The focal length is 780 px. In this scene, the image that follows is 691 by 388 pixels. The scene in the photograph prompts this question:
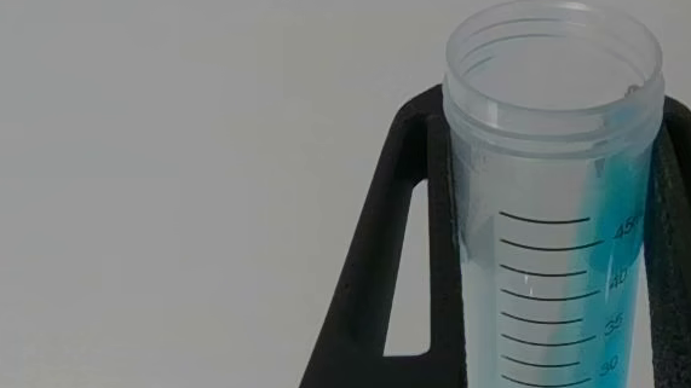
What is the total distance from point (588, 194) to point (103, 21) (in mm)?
322

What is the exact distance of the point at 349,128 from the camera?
37.3cm

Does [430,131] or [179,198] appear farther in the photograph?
[179,198]

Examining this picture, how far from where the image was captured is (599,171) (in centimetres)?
10.6

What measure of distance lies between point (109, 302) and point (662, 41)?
11.31 inches

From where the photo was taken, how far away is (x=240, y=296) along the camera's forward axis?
36.8 centimetres

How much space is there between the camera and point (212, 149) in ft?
1.23

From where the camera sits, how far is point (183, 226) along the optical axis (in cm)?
37.2

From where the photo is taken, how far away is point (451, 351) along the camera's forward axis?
8.1cm

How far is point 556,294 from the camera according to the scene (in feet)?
0.39

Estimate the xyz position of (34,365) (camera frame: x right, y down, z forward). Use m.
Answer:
(-0.131, 0.073, 0.369)

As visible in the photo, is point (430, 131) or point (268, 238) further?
point (268, 238)

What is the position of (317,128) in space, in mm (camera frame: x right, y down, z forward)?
(-12, -31, 374)

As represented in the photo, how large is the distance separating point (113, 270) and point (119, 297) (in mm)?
13

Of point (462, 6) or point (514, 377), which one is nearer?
point (514, 377)

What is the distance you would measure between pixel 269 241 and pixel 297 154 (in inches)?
1.65

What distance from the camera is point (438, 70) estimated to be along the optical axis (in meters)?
0.37
